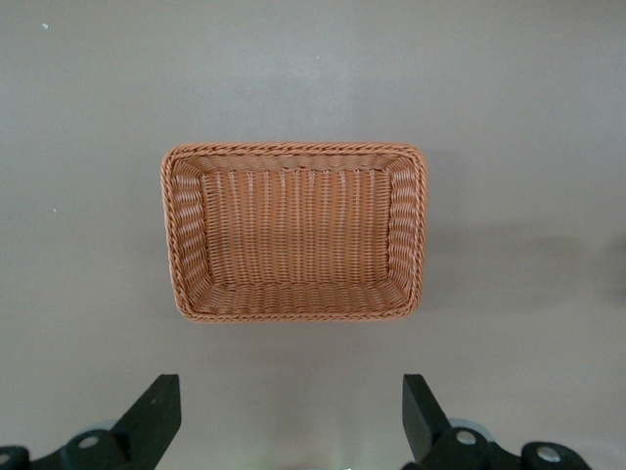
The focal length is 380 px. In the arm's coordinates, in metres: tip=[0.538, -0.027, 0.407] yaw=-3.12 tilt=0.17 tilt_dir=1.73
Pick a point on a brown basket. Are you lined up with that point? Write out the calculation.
Brown basket: at (294, 151)
Where the gripper would land: (301, 211)
Offset right in the image: about -0.005 m
Offset up in the image: about 0.088 m
Image right, in the arm's axes = (cos(yaw), sin(yaw)) = (cos(-3.12), sin(-3.12)) = (-1.000, -0.022)
Image up, in the arm's axes = (-sin(yaw), cos(yaw)) = (0.022, -1.000)
Move = offset right * image right + offset up * image up = -0.005 * (-1.000, -0.022) + 0.088 * (0.022, -1.000) = (0.007, -0.088) m
Target = tip + move = (0.538, -0.027) + (0.007, -0.088) = (0.545, -0.115) m
Distance to move = sqrt(0.007^2 + (-0.088)^2) = 0.088 m
Lined up (within 0.02 m)? 0.088 >= 0.02, so no
